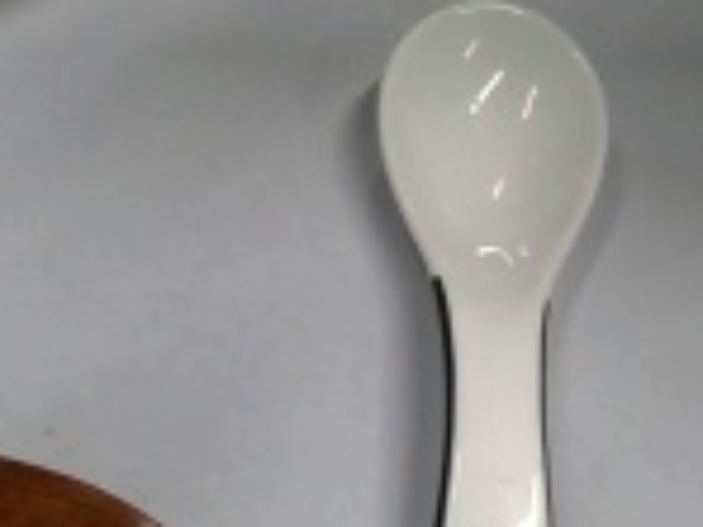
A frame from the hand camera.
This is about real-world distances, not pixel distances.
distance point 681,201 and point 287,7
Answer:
Approx. 9.5 cm.
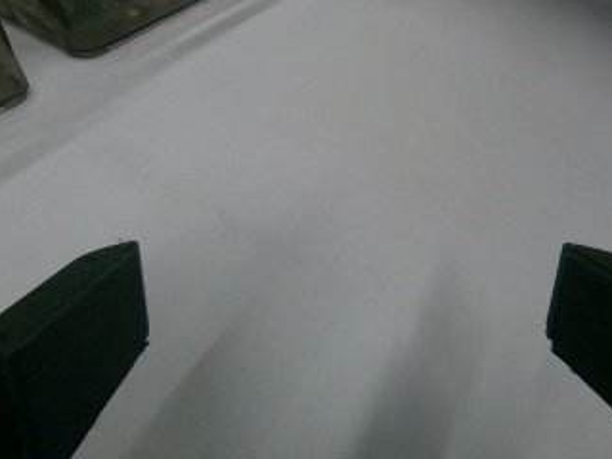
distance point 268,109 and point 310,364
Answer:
Approx. 11.5 cm.
